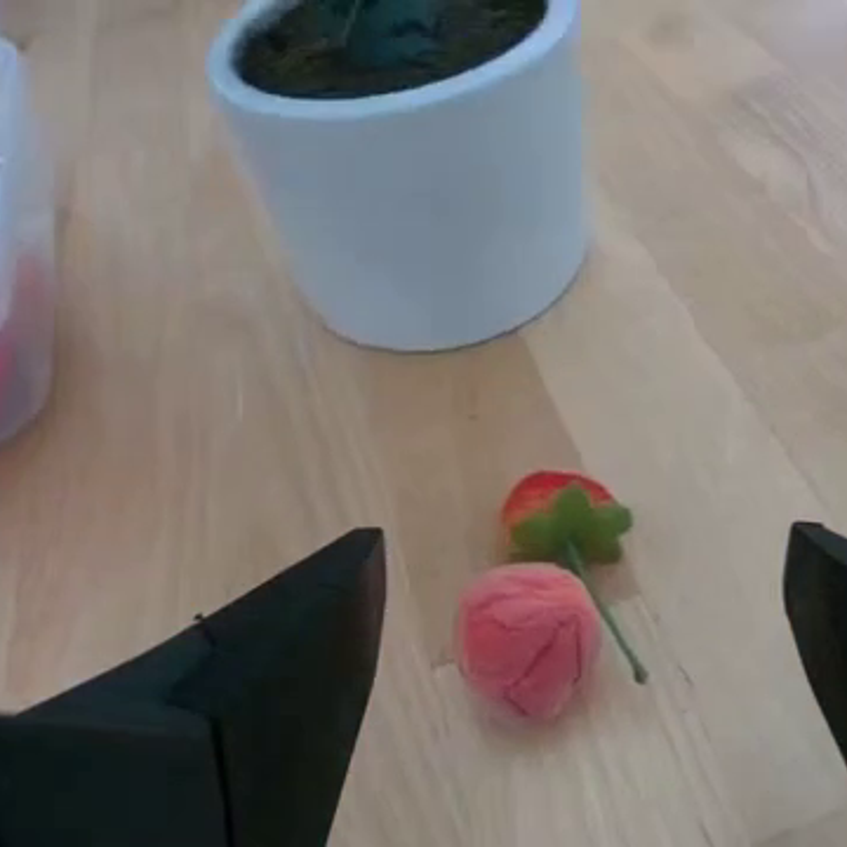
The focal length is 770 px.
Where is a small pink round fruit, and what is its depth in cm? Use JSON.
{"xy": [530, 622], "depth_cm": 13.9}
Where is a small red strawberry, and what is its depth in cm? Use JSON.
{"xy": [565, 521], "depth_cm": 15.9}
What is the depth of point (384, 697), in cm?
15.6
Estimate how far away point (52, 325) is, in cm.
23.7
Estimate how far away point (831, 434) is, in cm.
18.4
